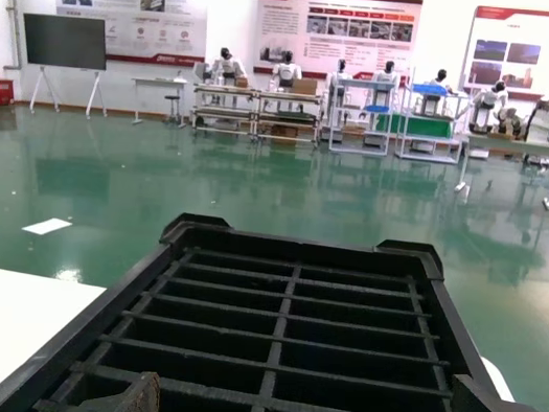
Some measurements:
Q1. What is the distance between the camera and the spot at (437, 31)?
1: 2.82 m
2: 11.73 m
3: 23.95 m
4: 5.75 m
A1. 4

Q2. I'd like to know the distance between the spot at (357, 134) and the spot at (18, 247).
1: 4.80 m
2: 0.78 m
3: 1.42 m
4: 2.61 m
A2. 1

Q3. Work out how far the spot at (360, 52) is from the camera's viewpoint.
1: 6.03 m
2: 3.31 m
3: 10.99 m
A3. 1

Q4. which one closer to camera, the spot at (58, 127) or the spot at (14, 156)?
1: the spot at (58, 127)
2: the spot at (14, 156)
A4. 2

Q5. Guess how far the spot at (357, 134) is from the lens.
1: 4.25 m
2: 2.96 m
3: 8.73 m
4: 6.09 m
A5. 4

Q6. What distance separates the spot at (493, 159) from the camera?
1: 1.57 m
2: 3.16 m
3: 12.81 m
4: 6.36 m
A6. 4

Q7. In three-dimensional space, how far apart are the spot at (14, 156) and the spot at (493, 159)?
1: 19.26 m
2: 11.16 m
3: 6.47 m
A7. 3

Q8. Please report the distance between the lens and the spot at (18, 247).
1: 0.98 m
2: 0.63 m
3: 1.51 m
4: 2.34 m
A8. 4

